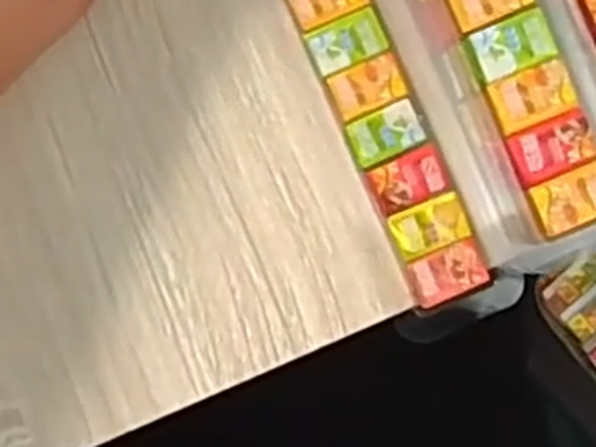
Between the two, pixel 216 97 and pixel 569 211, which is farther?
pixel 216 97

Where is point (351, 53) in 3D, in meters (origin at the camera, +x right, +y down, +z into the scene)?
(0.019, -0.059, 0.329)

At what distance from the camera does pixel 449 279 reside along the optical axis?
1.070 ft

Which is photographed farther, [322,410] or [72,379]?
[322,410]

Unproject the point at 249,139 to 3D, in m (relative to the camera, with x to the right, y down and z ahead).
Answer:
(-0.017, -0.030, 0.338)

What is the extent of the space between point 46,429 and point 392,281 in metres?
0.130

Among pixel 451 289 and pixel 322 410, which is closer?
pixel 451 289

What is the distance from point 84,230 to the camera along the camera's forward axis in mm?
337

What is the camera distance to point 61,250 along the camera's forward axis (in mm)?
336

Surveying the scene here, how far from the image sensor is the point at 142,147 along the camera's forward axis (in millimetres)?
338

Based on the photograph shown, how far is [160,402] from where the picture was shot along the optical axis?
0.334m

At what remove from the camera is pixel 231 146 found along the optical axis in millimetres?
338

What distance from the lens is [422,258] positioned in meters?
0.327

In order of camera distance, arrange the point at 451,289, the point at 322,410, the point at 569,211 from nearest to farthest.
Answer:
the point at 569,211 < the point at 451,289 < the point at 322,410

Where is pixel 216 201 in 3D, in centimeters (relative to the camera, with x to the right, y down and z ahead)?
(-2.8, -0.8, 33.7)

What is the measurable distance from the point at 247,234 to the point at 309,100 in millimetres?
52

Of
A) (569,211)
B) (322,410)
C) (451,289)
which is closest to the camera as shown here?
(569,211)

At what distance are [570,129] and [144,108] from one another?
146 mm

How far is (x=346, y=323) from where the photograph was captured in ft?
1.097

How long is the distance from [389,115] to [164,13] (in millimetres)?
86

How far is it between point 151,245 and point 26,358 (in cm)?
5.7

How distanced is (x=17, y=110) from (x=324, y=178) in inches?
4.27

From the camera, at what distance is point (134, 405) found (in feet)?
1.095
